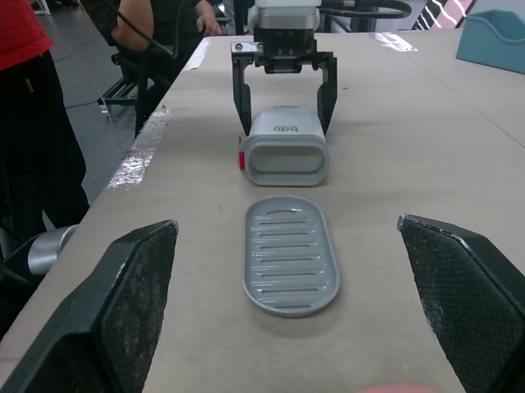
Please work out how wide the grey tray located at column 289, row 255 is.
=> 5.6 cm.
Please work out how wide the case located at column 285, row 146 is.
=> 6.6 cm.
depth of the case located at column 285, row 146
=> 24.4 cm.
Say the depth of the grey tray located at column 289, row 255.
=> 19.7 cm.
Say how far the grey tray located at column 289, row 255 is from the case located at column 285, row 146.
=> 8.7 cm.
